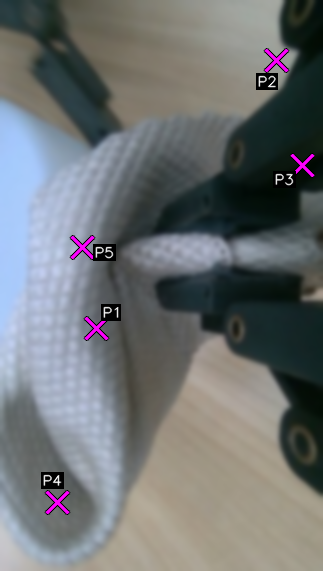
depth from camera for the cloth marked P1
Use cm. Around 9.3 centimeters.
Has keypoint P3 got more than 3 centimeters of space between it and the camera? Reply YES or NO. YES.
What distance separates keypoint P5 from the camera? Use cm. Around 8.2 centimeters.
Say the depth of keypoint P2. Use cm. Around 17.5 centimeters.
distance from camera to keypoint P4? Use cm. Around 9.0 centimeters.
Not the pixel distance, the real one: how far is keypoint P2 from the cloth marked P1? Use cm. Around 17.2 centimeters.
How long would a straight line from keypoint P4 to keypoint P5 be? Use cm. Around 7.0 centimeters.
